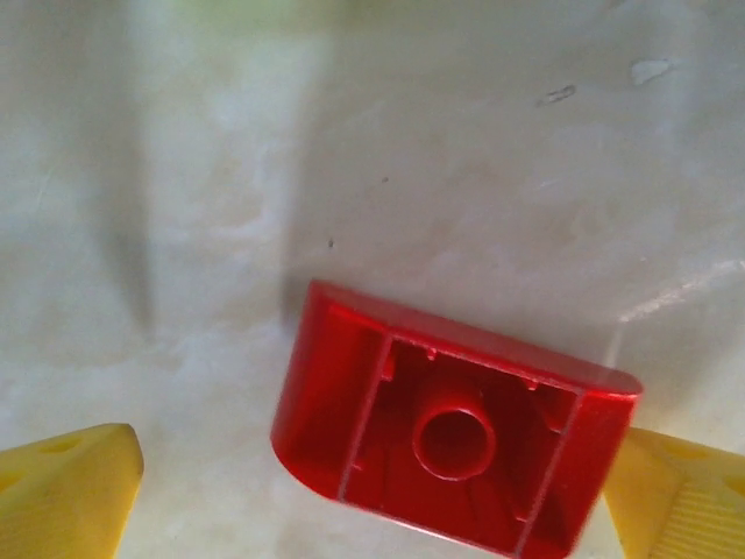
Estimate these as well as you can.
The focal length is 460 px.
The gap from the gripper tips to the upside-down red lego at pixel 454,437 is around 0.8 inches.
